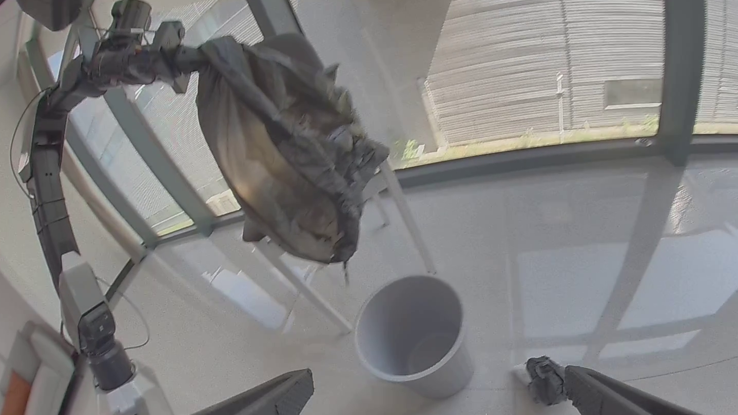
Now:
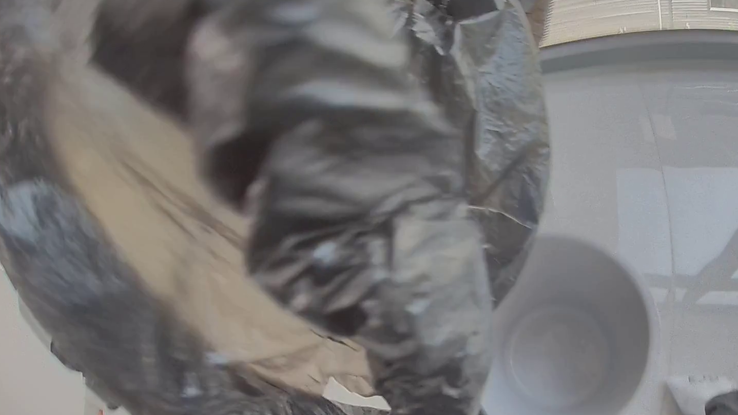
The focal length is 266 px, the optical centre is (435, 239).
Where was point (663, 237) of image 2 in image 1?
[511, 282]
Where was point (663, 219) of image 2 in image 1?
[511, 271]
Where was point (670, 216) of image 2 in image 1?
[515, 269]
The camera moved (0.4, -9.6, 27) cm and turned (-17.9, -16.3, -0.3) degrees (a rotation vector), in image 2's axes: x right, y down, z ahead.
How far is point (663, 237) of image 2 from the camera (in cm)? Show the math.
Same point in image 1: (511, 282)
Lens distortion: too large to triangulate
Depth by eye ≈ 39.9 cm
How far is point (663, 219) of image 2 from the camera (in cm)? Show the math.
Same point in image 1: (511, 271)
Lens distortion: too large to triangulate
Depth by eye ≈ 41.0 cm
